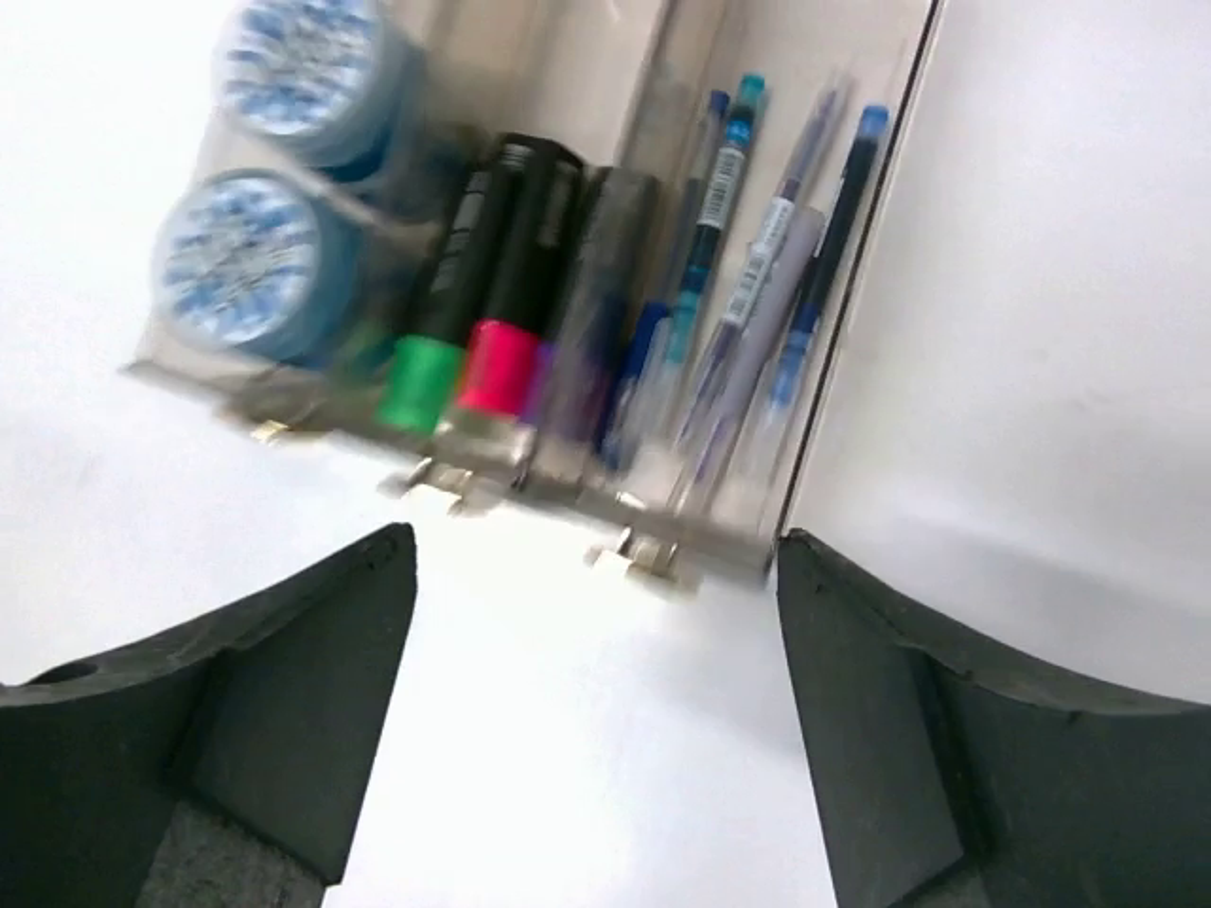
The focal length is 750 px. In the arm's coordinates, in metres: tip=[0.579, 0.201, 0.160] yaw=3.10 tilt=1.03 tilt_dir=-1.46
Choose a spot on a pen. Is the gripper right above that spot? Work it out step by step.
Pen: pixel (829, 103)
Going straight down, the gripper lands at: (680, 548)
Error right in the picture ≈ 0.054 m
Error up in the picture ≈ 0.165 m
Picture right, in the arm's axes = (cos(yaw), sin(yaw)) = (cos(3.10), sin(3.10)) = (-0.999, 0.042)
Picture up, in the arm's axes = (-sin(yaw), cos(yaw)) = (-0.042, -0.999)
Move = error right × picture right + error up × picture up = 0.054 × (-0.999, 0.042) + 0.165 × (-0.042, -0.999) = (-0.061, -0.163) m
Goal = tip + move = (0.579, 0.201) + (-0.061, -0.163) = (0.518, 0.038) m
Length of the move = √((-0.061)² + (-0.163)²) = 0.174 m
Lined up (within 0.02 m)? 0.174 ≥ 0.02, so no
